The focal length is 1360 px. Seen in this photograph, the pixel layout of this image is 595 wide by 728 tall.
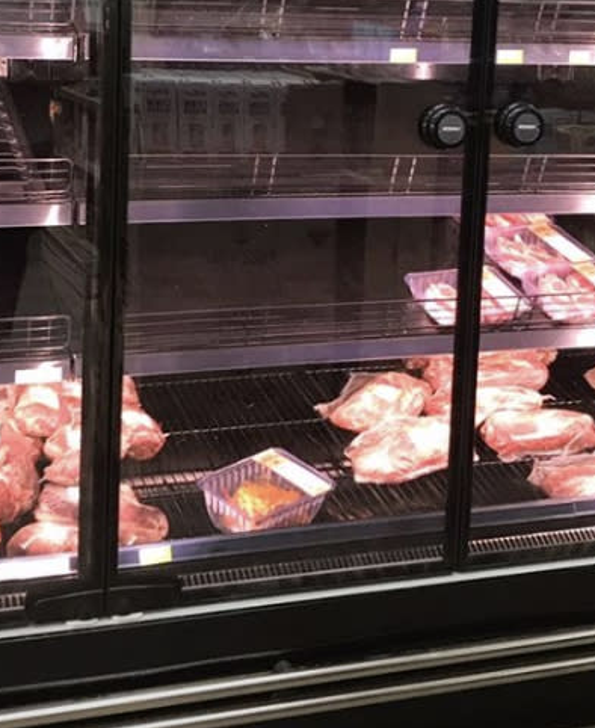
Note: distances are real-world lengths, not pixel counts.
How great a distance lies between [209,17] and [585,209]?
0.88 metres

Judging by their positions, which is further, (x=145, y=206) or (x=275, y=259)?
(x=275, y=259)

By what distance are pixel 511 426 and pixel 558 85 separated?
769 millimetres

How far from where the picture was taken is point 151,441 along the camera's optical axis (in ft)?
9.31

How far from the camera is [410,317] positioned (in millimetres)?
2880

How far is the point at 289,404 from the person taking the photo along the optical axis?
312 cm

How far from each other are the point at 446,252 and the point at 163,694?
3.78 feet

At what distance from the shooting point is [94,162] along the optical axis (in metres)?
2.40

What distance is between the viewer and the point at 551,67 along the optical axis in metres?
2.92

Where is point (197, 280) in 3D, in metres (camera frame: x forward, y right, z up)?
(2.87, -0.21, 0.18)

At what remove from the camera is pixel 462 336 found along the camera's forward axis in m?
2.69

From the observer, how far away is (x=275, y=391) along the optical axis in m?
3.13

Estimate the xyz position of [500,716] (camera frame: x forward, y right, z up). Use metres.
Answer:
(2.90, 0.42, -0.74)

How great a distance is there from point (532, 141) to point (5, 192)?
1.01m

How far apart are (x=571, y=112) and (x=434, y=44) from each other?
51cm

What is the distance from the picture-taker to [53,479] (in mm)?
2747

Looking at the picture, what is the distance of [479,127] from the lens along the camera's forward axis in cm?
261

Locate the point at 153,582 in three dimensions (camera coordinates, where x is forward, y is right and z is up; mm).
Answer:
(2550, -270, -408)

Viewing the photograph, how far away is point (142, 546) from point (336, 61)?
987 millimetres
